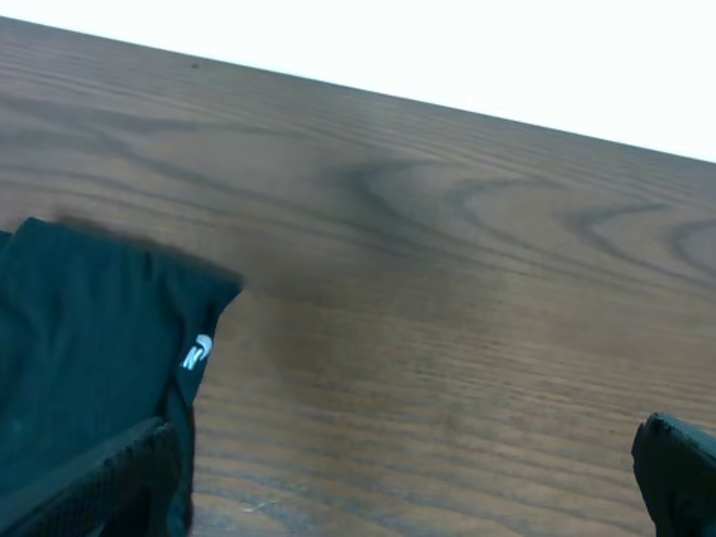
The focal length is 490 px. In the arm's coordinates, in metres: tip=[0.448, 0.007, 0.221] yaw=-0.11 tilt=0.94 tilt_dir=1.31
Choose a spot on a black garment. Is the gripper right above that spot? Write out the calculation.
Black garment: pixel (49, 358)
Spot straight below the gripper: (328, 490)
Offset right in the image: about -0.168 m
Offset up in the image: about 0.066 m
Image right, in the arm's axes = (cos(yaw), sin(yaw)) = (cos(-0.11), sin(-0.11)) = (0.994, -0.110)
Image up, in the arm's axes = (-sin(yaw), cos(yaw)) = (0.110, 0.994)
Move = offset right * image right + offset up * image up = -0.168 * (0.994, -0.110) + 0.066 * (0.110, 0.994) = (-0.160, 0.084) m
New position = tip + move = (0.448, 0.007) + (-0.160, 0.084) = (0.288, 0.091) m
Distance to move = sqrt((-0.160)^2 + 0.084^2) = 0.181 m
Lined up (within 0.02 m)? 0.181 >= 0.02, so no
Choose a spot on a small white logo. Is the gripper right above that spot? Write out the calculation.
Small white logo: pixel (197, 354)
Spot straight below the gripper: (328, 490)
Offset right in the image: about -0.088 m
Offset up in the image: about 0.075 m
Image right, in the arm's axes = (cos(yaw), sin(yaw)) = (cos(-0.11), sin(-0.11)) = (0.994, -0.110)
Image up, in the arm's axes = (-sin(yaw), cos(yaw)) = (0.110, 0.994)
Move = offset right * image right + offset up * image up = -0.088 * (0.994, -0.110) + 0.075 * (0.110, 0.994) = (-0.079, 0.084) m
New position = tip + move = (0.448, 0.007) + (-0.079, 0.084) = (0.369, 0.091) m
Distance to move = sqrt((-0.079)^2 + 0.084^2) = 0.115 m
Lined up (within 0.02 m)? 0.115 >= 0.02, so no
